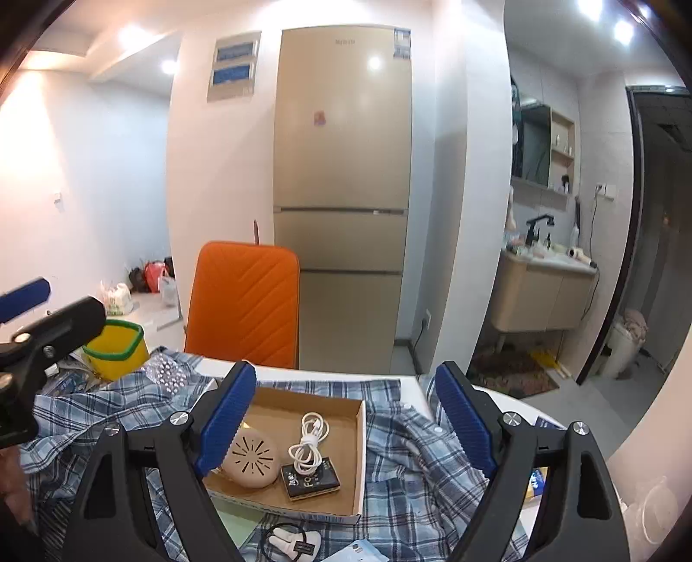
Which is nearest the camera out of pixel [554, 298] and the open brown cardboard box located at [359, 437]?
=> The open brown cardboard box located at [359, 437]
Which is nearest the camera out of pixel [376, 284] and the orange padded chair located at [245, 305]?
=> The orange padded chair located at [245, 305]
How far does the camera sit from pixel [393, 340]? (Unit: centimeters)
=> 118.0 centimeters
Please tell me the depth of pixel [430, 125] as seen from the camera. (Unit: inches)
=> 49.1 inches
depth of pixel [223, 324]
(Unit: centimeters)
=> 68.5 centimeters
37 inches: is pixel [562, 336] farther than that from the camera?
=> Yes
